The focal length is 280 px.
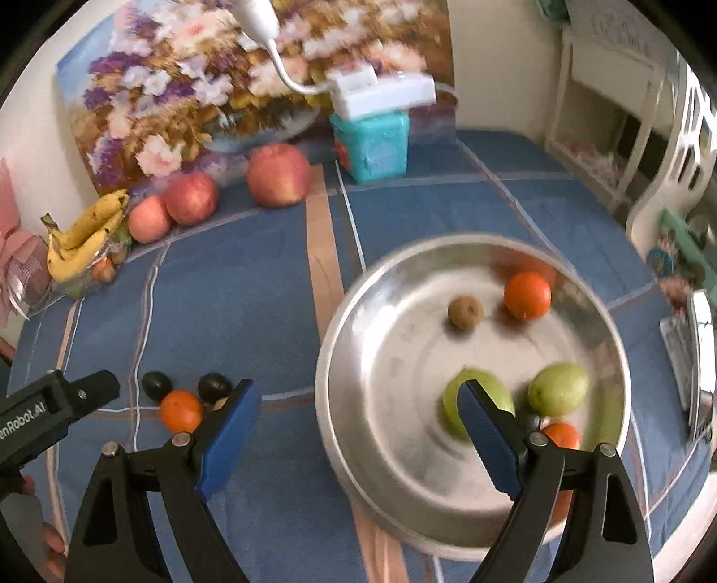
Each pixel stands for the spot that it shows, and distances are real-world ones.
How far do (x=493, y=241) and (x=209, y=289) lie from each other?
25.8cm

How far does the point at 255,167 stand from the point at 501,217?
10.62 inches

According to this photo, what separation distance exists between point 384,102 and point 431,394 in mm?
280

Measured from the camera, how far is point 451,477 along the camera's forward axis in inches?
5.59

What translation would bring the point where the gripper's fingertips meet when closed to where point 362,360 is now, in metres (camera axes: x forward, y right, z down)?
(0.055, 0.002, -0.001)

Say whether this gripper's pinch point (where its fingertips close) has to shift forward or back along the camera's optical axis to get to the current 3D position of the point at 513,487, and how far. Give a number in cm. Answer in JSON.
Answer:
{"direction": "back", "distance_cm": 7.3}

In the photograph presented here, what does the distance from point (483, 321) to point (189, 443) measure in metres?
0.202

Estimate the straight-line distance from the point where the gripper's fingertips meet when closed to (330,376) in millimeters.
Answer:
34

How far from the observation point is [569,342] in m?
0.173

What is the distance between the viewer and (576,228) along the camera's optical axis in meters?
0.243

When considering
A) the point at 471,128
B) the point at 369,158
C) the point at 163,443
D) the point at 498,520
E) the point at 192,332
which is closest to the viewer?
the point at 498,520

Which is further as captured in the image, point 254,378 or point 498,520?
point 254,378

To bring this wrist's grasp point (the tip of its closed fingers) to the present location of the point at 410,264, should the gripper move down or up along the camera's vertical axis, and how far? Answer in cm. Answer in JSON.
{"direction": "up", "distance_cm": 6.9}

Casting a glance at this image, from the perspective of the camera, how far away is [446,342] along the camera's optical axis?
0.632 feet

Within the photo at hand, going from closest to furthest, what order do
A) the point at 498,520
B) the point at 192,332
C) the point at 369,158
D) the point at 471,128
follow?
the point at 498,520 < the point at 192,332 < the point at 369,158 < the point at 471,128

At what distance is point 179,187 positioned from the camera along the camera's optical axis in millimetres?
267

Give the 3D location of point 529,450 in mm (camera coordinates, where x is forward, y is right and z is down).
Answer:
(62, 51, 42)

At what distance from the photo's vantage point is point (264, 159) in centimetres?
25.1

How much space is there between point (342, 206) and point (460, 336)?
6.98 inches

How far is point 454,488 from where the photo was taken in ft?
0.453

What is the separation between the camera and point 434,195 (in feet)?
0.912

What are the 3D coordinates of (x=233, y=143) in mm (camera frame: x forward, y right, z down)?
(294, -166, -221)

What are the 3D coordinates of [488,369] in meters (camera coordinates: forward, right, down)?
(0.178, 0.094, 0.044)

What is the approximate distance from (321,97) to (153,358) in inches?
13.97

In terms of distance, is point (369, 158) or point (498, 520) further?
point (369, 158)

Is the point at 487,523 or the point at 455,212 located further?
the point at 455,212

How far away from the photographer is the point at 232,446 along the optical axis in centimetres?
7.7
